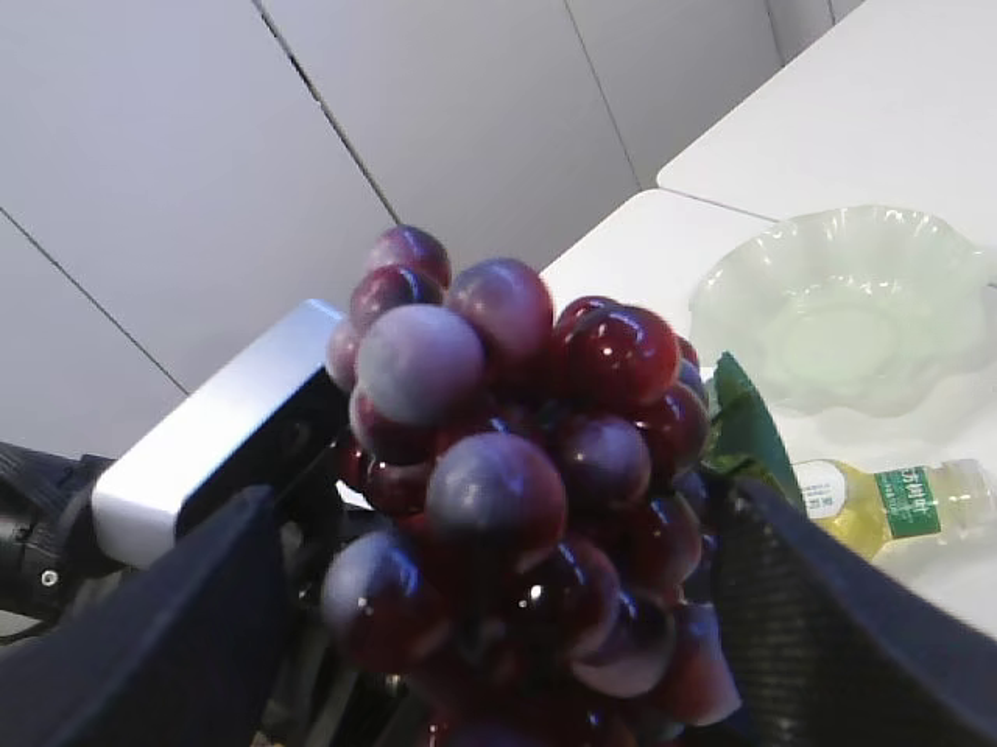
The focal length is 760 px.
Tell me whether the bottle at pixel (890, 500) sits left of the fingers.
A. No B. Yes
A. No

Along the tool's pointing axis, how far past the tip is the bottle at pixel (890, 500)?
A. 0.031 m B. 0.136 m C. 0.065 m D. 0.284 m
D. 0.284 m

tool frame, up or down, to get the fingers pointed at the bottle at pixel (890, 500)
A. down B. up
A. down

